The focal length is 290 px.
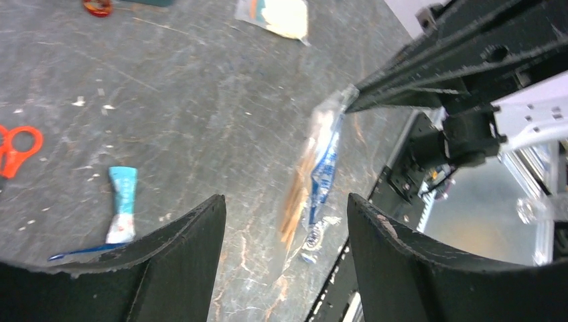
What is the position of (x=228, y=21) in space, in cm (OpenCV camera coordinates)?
(-8.4, -19.6, 40.2)

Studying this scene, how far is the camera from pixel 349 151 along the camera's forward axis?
46.5 centimetres

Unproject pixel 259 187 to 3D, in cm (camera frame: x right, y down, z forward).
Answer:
(-3.7, 3.2, 36.8)

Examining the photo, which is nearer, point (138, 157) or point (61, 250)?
point (61, 250)

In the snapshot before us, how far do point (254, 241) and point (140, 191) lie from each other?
13.8 cm

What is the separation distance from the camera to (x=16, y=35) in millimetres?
272

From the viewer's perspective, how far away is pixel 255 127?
15.16 inches

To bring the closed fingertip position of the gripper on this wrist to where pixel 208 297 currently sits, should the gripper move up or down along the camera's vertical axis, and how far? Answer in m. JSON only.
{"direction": "down", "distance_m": 0.036}

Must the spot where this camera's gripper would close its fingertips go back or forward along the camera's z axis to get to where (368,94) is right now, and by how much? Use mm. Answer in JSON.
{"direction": "forward", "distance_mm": 20}

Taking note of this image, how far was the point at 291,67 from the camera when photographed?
443 mm

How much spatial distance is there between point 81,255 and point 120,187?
6.8cm

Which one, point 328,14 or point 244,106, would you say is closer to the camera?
point 244,106

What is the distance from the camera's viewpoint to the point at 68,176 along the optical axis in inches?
10.51

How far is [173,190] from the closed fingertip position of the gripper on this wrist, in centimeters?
20.5

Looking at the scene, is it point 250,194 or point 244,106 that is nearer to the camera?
point 250,194

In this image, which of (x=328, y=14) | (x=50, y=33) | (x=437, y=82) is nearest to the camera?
(x=437, y=82)

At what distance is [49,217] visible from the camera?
0.831 feet

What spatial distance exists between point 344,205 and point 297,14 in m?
0.31

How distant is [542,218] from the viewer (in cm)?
70.3

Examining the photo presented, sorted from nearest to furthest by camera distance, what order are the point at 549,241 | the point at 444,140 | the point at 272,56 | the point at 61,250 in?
1. the point at 61,250
2. the point at 272,56
3. the point at 444,140
4. the point at 549,241

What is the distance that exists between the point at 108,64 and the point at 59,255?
19.5 centimetres

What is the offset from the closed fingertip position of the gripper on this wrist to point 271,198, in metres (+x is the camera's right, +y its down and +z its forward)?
(-0.020, 0.028, 0.223)

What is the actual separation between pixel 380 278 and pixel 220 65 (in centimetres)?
35.1

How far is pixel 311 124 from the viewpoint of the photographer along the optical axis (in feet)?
0.61

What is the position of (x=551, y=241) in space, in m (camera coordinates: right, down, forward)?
(0.698, 0.210, 0.761)

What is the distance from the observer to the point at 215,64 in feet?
1.23

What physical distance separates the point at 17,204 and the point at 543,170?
3.945 ft
